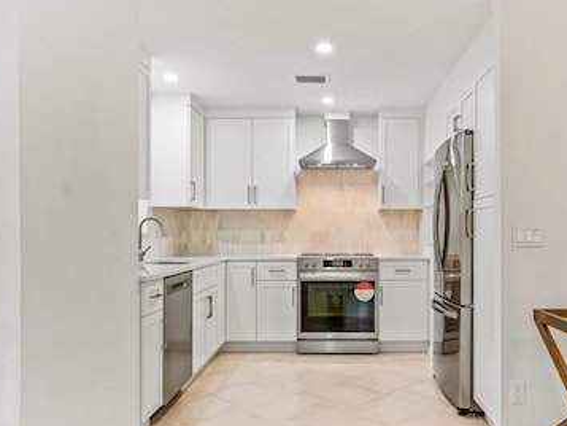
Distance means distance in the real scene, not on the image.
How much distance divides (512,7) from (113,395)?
2761mm

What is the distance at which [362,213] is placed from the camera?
200 inches

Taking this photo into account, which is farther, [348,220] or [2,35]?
[348,220]

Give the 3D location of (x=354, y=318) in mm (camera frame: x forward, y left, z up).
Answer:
(4379, -692, -1002)

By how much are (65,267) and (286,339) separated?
115 inches

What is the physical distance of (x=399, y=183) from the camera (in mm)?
4738

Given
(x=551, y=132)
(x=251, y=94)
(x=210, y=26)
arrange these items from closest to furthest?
(x=551, y=132), (x=210, y=26), (x=251, y=94)

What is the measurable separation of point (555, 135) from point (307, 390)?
2381 millimetres

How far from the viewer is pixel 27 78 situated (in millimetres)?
1700

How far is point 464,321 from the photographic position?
2.84m

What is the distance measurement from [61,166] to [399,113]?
11.9 feet

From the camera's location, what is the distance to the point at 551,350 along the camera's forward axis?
2053mm

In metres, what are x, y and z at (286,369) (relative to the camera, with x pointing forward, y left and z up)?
(3.98, -0.04, -1.33)

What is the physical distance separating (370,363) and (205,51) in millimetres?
2869

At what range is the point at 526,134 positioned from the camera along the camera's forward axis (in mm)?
2325

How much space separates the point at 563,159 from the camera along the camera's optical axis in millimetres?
2298

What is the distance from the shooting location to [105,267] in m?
2.22

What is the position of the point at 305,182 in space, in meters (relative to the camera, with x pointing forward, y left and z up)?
(5.12, -0.26, 0.33)

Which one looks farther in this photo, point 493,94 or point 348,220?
point 348,220

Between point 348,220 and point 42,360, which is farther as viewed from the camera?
point 348,220

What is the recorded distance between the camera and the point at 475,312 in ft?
9.16

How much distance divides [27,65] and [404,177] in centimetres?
370

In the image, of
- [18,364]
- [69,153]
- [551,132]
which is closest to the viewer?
[18,364]
